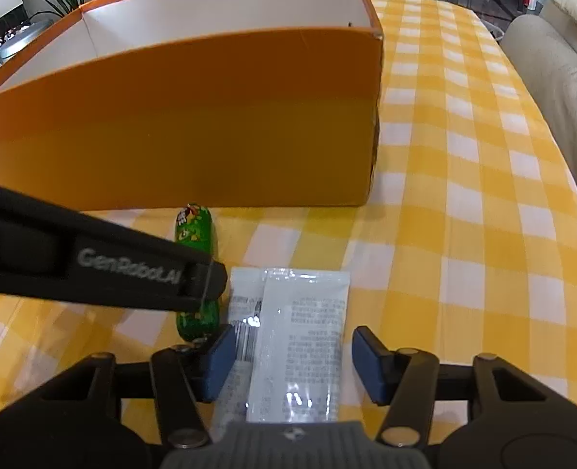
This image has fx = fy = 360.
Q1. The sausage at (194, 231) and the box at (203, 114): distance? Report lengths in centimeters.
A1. Roughly 6.4 cm.

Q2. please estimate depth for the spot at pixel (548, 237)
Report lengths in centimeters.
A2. Roughly 19.5 cm.

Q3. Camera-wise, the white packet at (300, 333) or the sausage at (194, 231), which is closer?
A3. The white packet.

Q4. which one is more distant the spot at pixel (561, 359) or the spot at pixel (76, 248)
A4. The spot at pixel (561, 359).

